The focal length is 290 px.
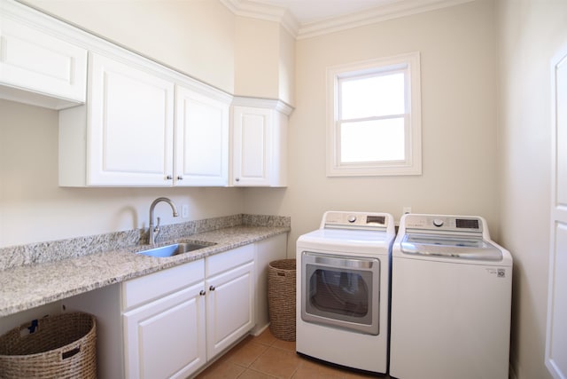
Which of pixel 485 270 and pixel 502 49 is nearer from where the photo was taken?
pixel 485 270

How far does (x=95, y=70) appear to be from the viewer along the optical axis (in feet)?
5.08

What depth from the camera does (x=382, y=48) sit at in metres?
2.70

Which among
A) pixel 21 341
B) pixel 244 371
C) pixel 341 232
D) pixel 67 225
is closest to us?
pixel 21 341

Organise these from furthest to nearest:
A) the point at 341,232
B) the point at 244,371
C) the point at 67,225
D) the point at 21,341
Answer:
the point at 341,232 → the point at 244,371 → the point at 67,225 → the point at 21,341

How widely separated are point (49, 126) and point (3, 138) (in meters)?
0.22

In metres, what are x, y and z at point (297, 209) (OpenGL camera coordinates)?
(0.14, -0.20, -3.04)

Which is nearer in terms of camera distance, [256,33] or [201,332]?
[201,332]

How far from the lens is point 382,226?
2.48 metres

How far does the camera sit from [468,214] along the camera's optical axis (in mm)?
2396

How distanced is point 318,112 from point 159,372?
248 centimetres

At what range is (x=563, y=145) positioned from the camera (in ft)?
3.88

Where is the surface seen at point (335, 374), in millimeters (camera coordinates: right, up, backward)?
(367, -1305, -2064)

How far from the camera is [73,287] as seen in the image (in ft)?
4.04

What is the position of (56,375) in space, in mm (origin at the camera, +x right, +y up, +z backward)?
(-966, -787, -1239)

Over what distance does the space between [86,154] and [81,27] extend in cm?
64

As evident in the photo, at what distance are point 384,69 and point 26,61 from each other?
261cm

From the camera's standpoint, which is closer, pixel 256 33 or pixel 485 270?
pixel 485 270

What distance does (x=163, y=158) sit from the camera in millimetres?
1949

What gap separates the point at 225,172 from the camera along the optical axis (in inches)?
98.9

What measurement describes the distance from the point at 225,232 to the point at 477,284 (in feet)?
6.45

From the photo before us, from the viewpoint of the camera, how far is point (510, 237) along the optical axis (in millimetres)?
1989

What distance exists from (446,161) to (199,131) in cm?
205
